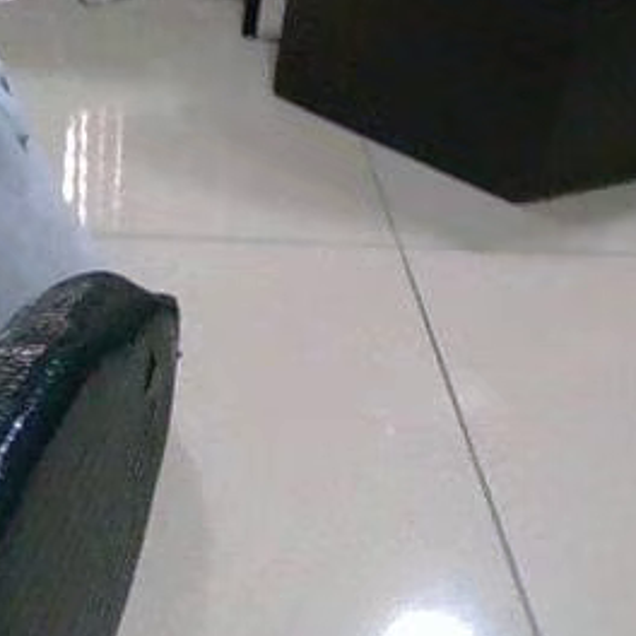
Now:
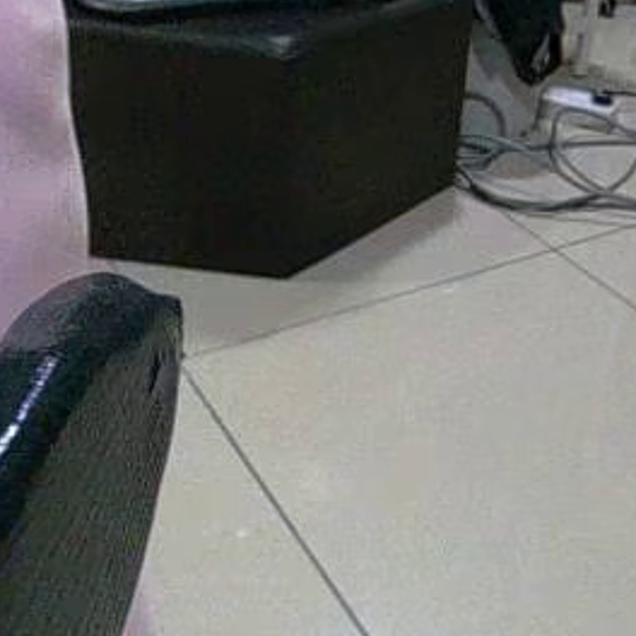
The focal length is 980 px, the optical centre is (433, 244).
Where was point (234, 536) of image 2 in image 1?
[408, 418]
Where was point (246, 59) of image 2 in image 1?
out of view
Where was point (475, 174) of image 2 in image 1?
out of view
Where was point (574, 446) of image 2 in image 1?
out of view
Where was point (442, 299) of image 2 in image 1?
out of view
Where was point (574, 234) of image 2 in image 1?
out of view
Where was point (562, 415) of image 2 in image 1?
out of view
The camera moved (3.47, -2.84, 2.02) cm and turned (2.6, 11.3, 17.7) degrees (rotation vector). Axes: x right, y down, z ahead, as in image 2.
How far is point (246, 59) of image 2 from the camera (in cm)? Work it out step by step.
In image 1: out of view, so can't triangulate
Depth ≈ 101.5 cm
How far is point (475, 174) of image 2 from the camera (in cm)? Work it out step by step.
In image 1: out of view, so can't triangulate
Depth ≈ 141.7 cm
